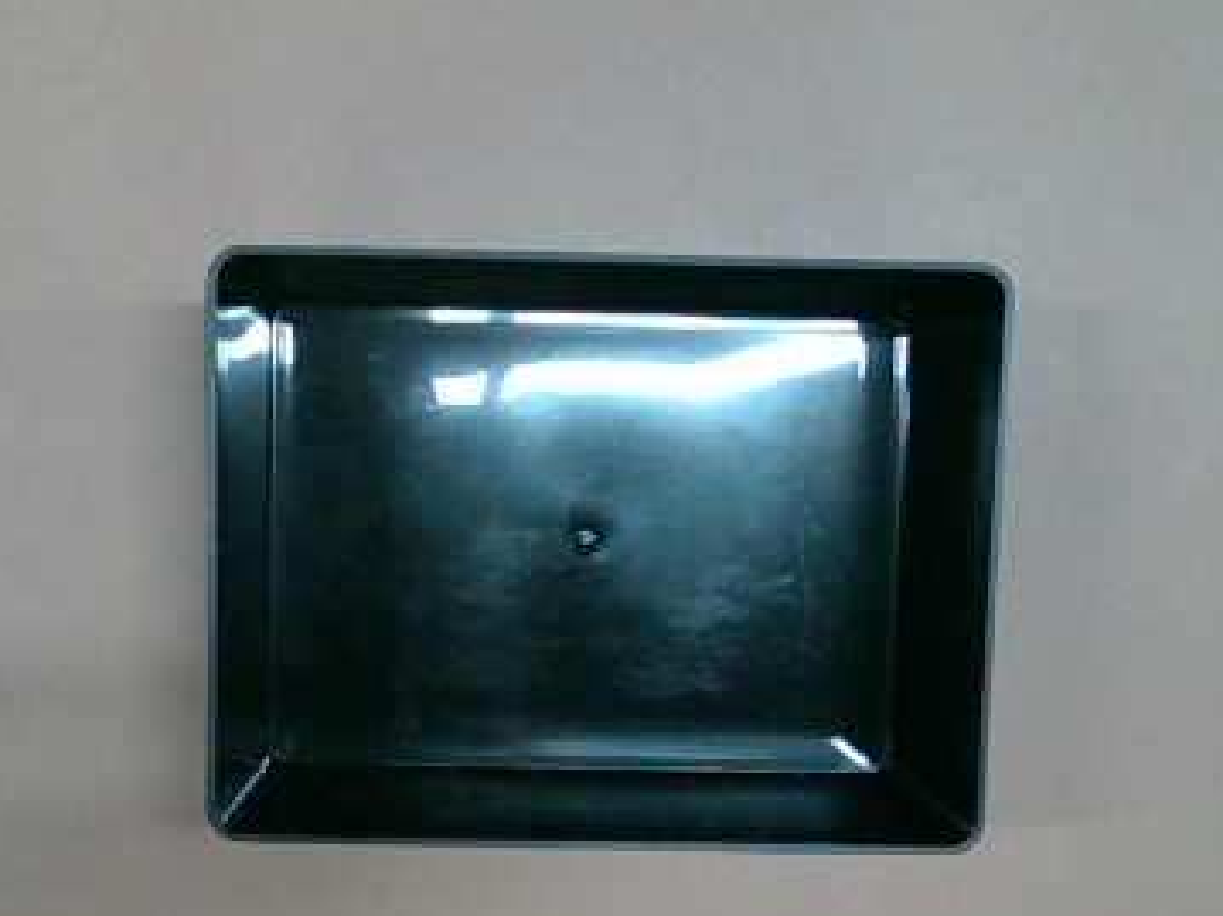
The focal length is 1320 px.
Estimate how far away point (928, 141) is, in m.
0.614
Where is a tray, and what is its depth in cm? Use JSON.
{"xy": [938, 556], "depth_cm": 59.4}
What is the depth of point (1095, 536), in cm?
63.2
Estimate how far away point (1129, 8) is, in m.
0.607
